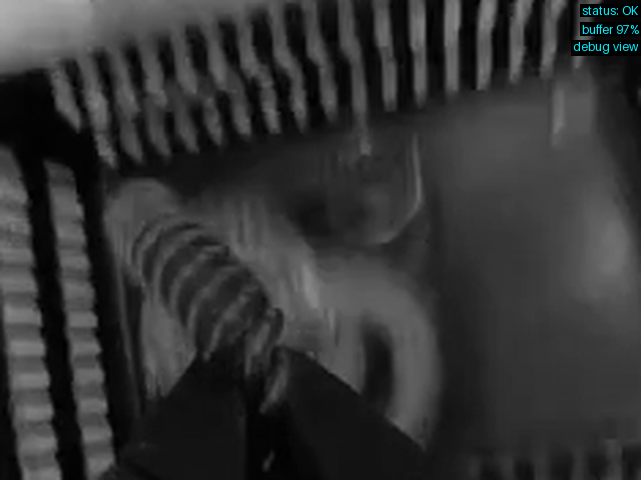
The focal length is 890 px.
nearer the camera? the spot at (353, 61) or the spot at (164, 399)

The spot at (164, 399).

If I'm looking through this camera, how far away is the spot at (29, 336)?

18.1 centimeters.

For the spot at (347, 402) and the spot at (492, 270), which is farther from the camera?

The spot at (492, 270).

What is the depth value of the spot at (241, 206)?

20.7 centimeters.

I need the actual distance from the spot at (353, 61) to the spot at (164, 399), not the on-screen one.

12.3 centimeters.

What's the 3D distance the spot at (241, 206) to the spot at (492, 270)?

5.9 centimeters.

